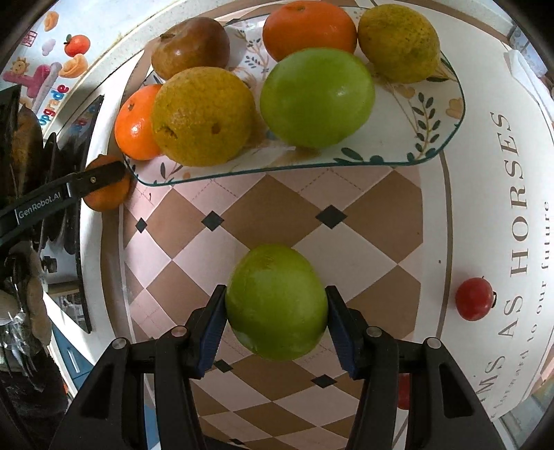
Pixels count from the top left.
<question>From where this photo was taken, how far away is the green apple @ (277, 303)?
Options: 8.5 centimeters | 4.2 centimeters | 2.1 centimeters</question>
<answer>8.5 centimeters</answer>
<question>How far into the scene is the plate @ (398, 145), counting from the camera?
Options: 9.9 centimeters | 5.7 centimeters</question>
<answer>9.9 centimeters</answer>
<question>How far do you reckon the plate @ (398, 145) is from the yellow fruit @ (202, 116)?
Options: 5.5 centimeters | 10.5 centimeters | 2.9 centimeters</question>
<answer>10.5 centimeters</answer>
<question>quick check: the yellow fruit @ (202, 116) or the spot at (167, 319) closer to cam?
Options: the yellow fruit @ (202, 116) | the spot at (167, 319)</question>
<answer>the yellow fruit @ (202, 116)</answer>
<question>Tell me the distance from the viewpoint to the spot at (222, 57).
Options: 4.1 centimeters | 2.4 centimeters | 11.7 centimeters | 6.9 centimeters</question>
<answer>11.7 centimeters</answer>
<question>Measure the straight-line distance from the green apple @ (277, 303) to the spot at (287, 294). [cm]</question>
<answer>0.6 centimeters.</answer>
<question>Is the spot at (128, 180) nearer to the point the photo was taken from than the spot at (329, 112)?
Options: No | Yes</question>
<answer>No</answer>
<question>Looking at this photo, what's the depth of the spot at (408, 80)?
Options: 8.9 centimeters | 17.0 centimeters</question>
<answer>8.9 centimeters</answer>
